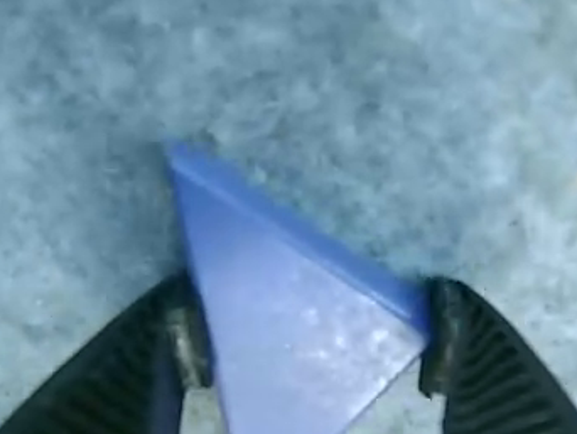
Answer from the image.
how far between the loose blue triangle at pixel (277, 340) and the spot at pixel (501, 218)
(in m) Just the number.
0.038

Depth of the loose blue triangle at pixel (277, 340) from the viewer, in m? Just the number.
0.110

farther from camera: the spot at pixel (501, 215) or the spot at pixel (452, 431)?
spot at pixel (501, 215)

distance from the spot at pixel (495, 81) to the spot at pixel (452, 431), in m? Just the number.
0.046

